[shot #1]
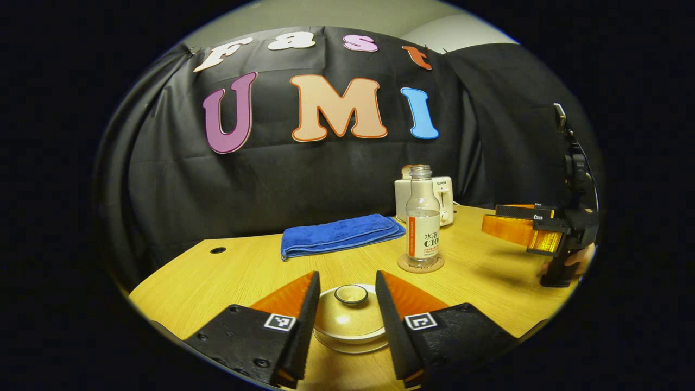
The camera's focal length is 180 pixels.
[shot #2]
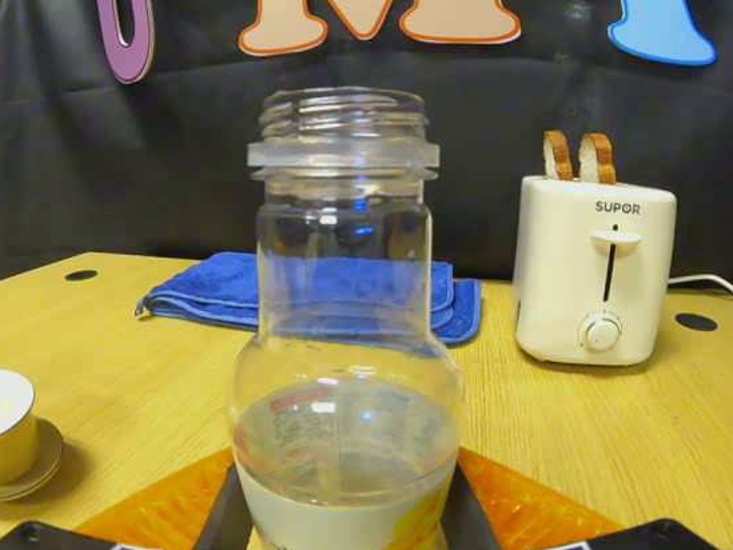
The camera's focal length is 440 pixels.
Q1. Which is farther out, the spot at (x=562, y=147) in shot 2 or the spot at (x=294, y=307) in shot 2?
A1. Looks like the spot at (x=562, y=147) in shot 2.

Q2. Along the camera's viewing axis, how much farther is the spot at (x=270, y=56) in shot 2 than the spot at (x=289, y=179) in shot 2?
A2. Something like 41.5cm.

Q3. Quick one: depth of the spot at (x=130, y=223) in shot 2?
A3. Estimated at 65.8cm.

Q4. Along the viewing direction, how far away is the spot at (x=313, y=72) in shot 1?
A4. The spot at (x=313, y=72) in shot 1 sits about 49.0cm away.

